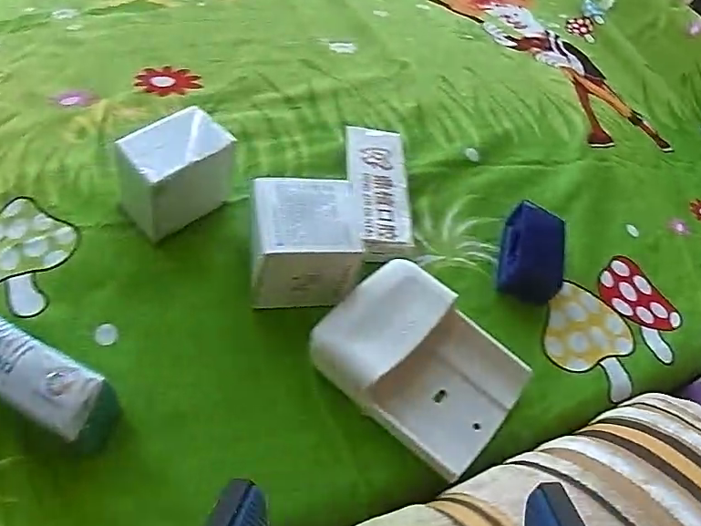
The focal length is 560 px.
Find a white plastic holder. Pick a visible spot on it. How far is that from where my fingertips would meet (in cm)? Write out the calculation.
Where the fingertips would meet: pixel (391, 491), depth ≈ 13.1 cm
White plastic holder: pixel (421, 357), depth ≈ 24.0 cm
Ahead = object depth − fingertip depth = 24.0 − 13.1 = 10.9 cm
Right of the fingertips ≈ 1.3 cm
Down from the fingertips ≈ -2.9 cm
Distance = √(ahead² + right² + down²) = √(10.9² + 1.3² + (-2.9)²) = 11.4 cm
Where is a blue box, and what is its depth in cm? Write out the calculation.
Location: (530, 252)
Opposite edges: (499, 248), (564, 258)
Size in pixels = √((564 − 499)² + (258 − 248)²) = 66 px
Actual size ≈ 3.4 cm
Depth = focal length × actual size / size in pixels = 560 × 3.4 / 66 = 28.8 cm
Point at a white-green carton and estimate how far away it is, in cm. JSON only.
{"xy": [25, 376], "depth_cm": 16.1}
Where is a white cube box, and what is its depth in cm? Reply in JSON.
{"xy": [175, 170], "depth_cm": 20.8}
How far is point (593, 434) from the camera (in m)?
0.230
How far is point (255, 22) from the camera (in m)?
0.342
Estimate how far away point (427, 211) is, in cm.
29.3
